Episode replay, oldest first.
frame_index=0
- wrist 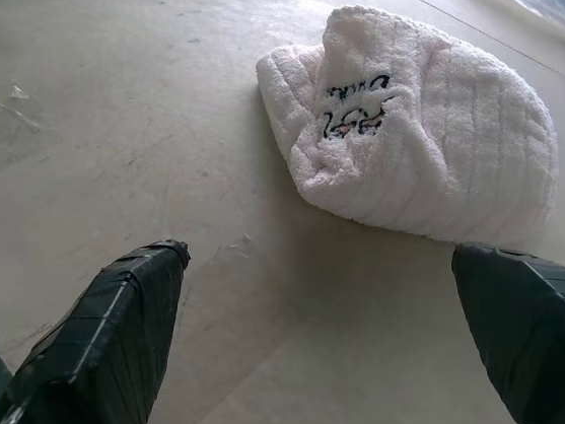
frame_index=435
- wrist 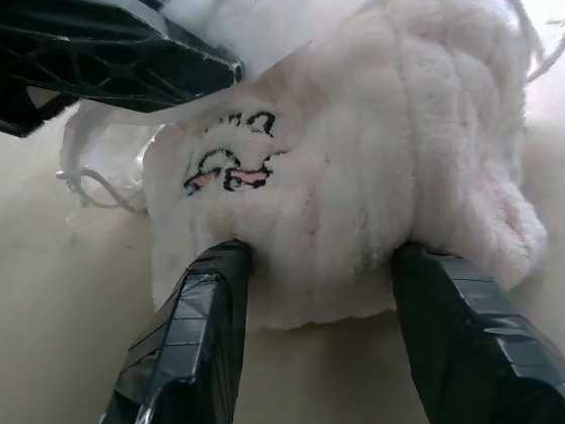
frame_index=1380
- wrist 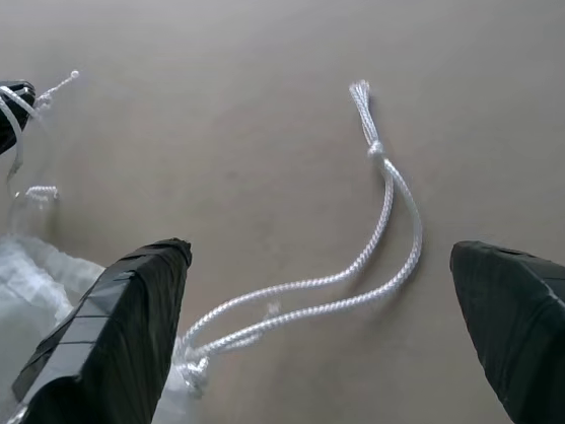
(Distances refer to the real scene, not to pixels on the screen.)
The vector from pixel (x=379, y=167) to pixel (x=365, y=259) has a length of 1.7 inches.
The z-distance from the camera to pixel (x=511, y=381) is 2.9 inches.
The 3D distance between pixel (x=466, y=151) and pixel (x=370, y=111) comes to 1.9 inches.
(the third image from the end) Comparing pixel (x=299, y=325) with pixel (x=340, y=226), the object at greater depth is pixel (x=340, y=226).
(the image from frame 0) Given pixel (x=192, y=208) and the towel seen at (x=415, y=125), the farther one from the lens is pixel (x=192, y=208).
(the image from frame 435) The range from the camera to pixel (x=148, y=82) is 4.5 inches.
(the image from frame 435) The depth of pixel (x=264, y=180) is 4.0 inches.
